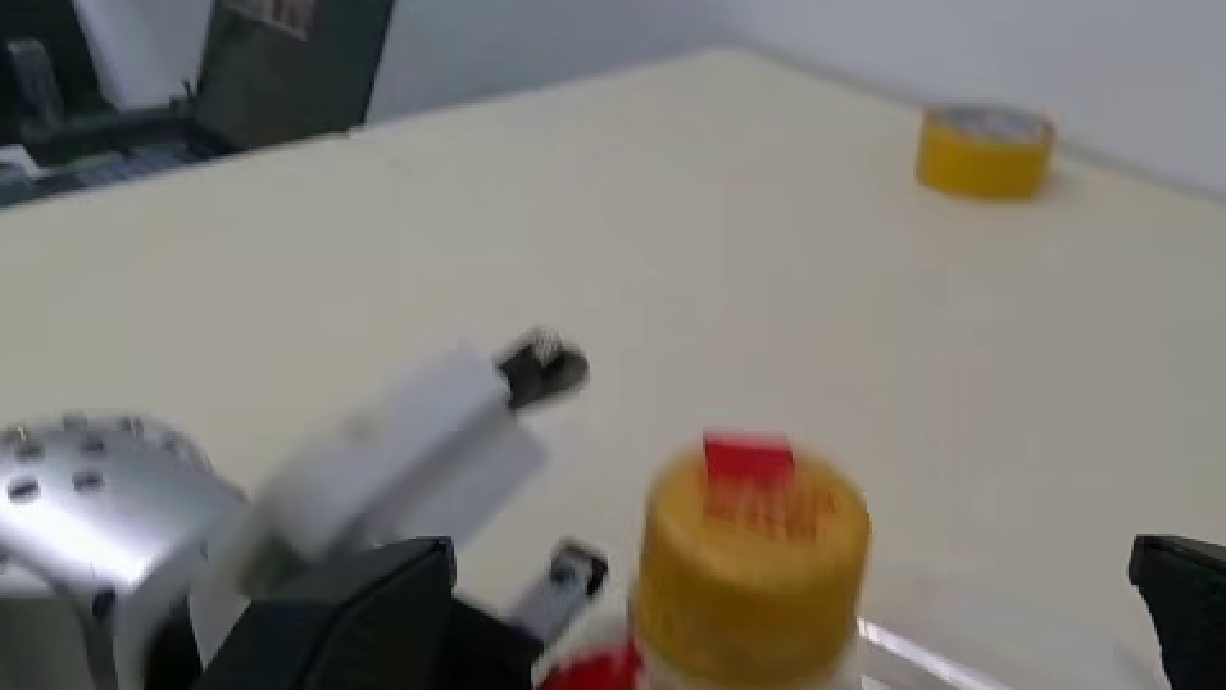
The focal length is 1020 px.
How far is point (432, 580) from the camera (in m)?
0.096
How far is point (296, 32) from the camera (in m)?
1.019
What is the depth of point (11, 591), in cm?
19.1
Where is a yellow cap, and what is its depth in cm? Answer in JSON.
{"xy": [757, 529], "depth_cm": 12.5}
